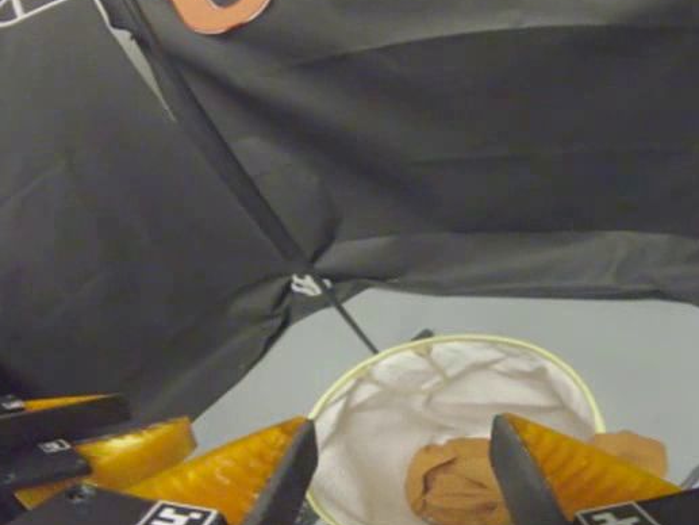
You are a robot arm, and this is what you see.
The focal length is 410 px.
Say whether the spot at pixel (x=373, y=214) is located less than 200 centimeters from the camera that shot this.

yes

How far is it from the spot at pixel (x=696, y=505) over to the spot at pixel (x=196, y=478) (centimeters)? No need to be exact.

Just about 14 centimeters.

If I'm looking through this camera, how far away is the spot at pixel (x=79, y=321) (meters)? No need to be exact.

1.07 meters.

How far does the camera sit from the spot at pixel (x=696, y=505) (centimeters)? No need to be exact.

The depth is 5 centimeters.

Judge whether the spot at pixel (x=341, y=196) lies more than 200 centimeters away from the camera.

no

